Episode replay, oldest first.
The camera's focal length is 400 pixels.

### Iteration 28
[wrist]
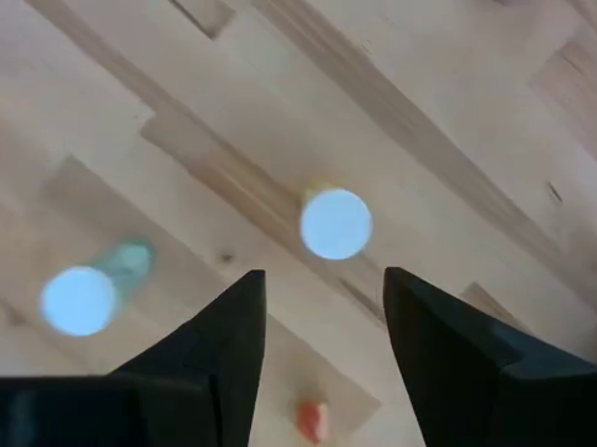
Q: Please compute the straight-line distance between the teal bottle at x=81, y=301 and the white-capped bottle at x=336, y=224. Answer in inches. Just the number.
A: 4.0

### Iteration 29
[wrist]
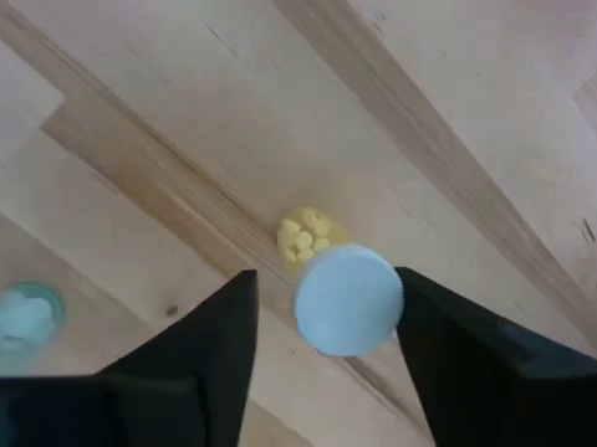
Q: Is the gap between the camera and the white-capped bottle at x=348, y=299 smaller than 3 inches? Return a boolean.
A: false
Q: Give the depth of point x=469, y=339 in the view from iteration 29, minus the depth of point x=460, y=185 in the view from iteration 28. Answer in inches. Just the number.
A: -5.3
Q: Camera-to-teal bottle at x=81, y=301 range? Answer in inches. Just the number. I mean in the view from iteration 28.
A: 6.1
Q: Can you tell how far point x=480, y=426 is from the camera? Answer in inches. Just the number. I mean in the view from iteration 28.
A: 2.6
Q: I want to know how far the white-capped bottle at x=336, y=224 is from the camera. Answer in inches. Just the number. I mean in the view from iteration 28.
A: 5.9
